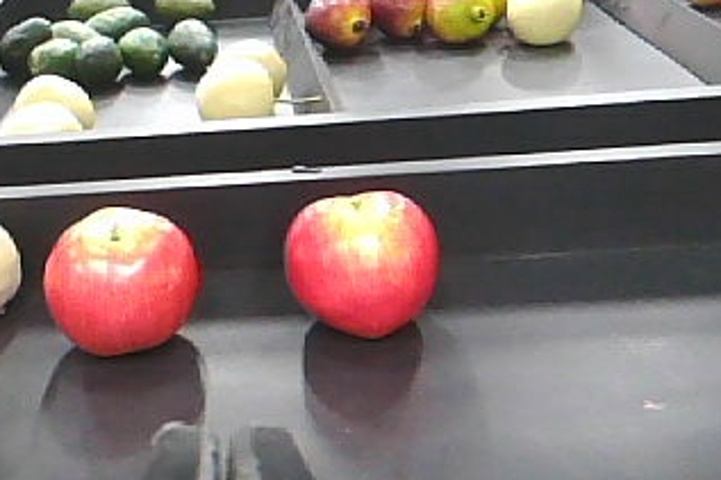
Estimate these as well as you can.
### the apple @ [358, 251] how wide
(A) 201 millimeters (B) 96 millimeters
B

